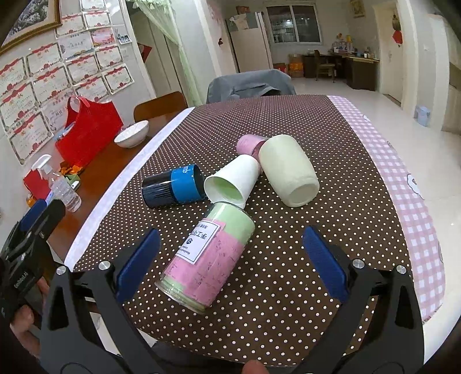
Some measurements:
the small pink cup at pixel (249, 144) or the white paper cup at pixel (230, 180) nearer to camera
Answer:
the white paper cup
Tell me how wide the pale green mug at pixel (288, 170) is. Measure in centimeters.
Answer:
6.8 cm
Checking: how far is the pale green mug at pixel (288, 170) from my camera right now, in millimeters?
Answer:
240 mm
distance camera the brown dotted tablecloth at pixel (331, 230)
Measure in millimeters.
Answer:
215 mm
